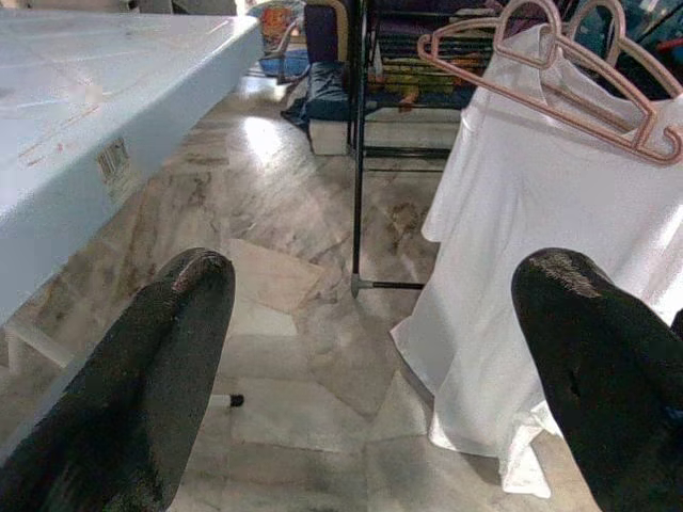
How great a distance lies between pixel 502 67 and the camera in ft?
1.850

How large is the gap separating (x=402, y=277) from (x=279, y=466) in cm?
61.6

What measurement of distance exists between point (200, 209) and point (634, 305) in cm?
153.8

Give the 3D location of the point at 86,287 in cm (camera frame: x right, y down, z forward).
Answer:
(-71.2, 8.7, 119.7)

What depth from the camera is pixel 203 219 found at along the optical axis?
1457mm

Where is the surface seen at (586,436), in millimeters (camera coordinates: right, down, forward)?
(42, 31, 75)

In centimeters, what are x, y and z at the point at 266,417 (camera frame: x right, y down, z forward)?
(-16.6, 34.4, 92.5)

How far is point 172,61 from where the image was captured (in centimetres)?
38.6

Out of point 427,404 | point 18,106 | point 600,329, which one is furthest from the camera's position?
point 427,404

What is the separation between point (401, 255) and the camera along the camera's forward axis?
1.336 meters

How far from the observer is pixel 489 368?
734 mm

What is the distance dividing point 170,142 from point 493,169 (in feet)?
1.499

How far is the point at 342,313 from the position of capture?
1.156 metres

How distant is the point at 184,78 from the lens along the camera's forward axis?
35.5cm

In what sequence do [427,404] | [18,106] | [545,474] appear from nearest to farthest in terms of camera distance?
[18,106]
[545,474]
[427,404]

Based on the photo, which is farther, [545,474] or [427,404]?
[427,404]

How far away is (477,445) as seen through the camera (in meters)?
0.829

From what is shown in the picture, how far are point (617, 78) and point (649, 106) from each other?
1.70 inches

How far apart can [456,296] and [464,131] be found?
283 millimetres

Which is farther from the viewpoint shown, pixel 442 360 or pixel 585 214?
pixel 442 360

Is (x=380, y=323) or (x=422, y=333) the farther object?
(x=380, y=323)

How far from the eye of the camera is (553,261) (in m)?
0.089

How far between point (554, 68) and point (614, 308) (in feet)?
1.804
